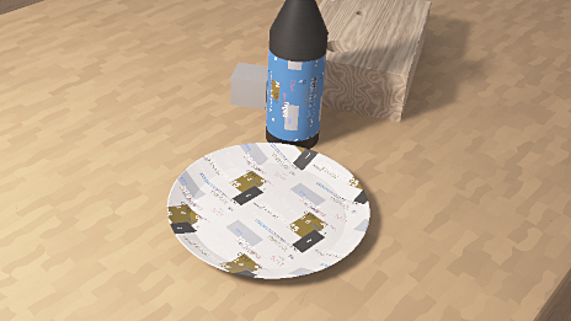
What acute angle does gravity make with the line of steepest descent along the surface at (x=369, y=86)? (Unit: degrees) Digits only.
0

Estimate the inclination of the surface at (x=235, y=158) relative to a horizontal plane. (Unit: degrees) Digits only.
29

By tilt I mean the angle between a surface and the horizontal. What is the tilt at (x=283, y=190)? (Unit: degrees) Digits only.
0

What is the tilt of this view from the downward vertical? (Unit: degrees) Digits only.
52

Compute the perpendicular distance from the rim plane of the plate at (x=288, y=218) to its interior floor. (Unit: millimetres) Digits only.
11

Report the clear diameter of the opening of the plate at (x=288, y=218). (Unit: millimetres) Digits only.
188

